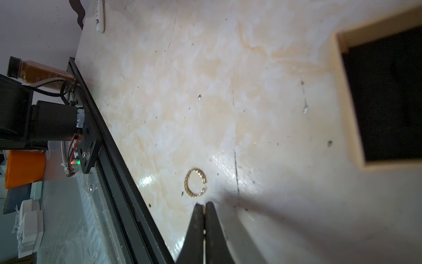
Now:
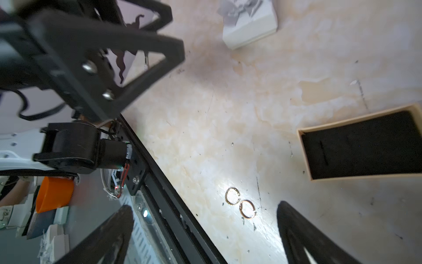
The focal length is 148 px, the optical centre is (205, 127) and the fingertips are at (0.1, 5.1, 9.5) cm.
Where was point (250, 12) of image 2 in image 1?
out of view
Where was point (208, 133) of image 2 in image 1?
[167, 84]
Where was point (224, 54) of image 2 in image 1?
out of view
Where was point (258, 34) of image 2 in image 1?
out of view
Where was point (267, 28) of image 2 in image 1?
out of view
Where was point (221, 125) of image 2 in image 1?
[184, 67]
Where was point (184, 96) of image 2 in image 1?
[139, 33]
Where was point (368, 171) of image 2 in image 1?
out of view
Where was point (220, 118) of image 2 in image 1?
[183, 57]
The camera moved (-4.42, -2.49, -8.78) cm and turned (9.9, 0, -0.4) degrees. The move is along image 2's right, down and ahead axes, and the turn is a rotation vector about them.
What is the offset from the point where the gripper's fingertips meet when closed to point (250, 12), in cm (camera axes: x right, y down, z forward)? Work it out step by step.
In image 1: out of view, so can't triangulate
Estimated depth ≈ 20.1 cm
Right of the camera ≈ 6.1 cm
Down from the camera ≈ -14.6 cm
From the fingertips = (right, down, depth) - fingertips = (6.1, -14.6, 20.1) - (0.1, 5.1, 9.5) = (6.0, -19.7, 10.6) cm
Between the fingers? no
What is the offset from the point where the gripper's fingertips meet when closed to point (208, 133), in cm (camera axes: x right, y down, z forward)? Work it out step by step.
In image 1: (167, 84)
Lens distortion: small
Corrected for the turn = (167, 84) rotated by (-9.9, 0, 0.4) degrees = (168, 110)
Parallax in x = 168 - 208 = -40 px
Pixels from centre = 168 - 205 = -37 px
Depth = (focal length * move right - pixels from centre * move ahead) / parallax = (148 * (-4.42) - (-37) * (-8.78)) / (-40) = (-654.16 - 324.86) / (-40) = -979.02 / (-40) = 24.5 cm
Right of the camera = (x - centre x) * depth / focal length = (208 - 205) * 24.5 / 148 = 0.5 cm
Down from the camera = (y - centre y) * depth / focal length = (133 - 127) * 24.5 / 148 = 1.0 cm
From the fingertips = (right, down, depth) - fingertips = (0.5, 1.0, 24.5) - (0.1, 5.1, 9.5) = (0.4, -4.1, 15.0) cm
Between the fingers? no
